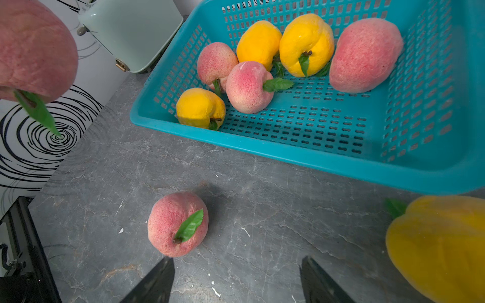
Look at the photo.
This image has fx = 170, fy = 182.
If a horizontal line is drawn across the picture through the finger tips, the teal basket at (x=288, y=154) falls above it.
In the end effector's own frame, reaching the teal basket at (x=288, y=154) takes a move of 39 mm right, 26 mm up and 56 mm forward.
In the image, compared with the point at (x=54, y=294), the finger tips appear higher.
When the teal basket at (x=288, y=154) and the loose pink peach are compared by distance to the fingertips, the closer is the teal basket.
